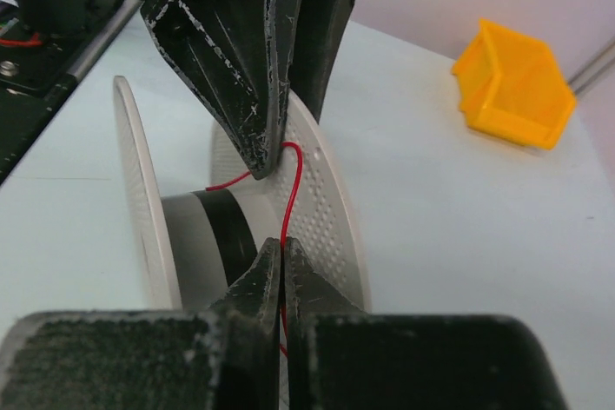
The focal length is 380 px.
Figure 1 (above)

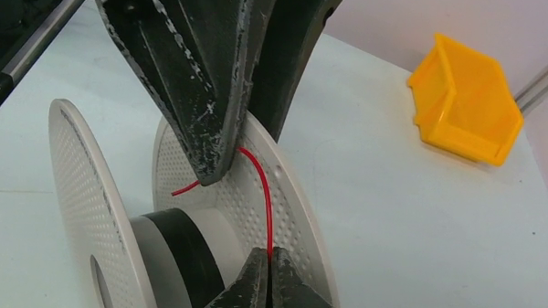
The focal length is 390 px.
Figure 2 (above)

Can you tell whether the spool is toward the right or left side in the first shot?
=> Left
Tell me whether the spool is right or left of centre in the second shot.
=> Left
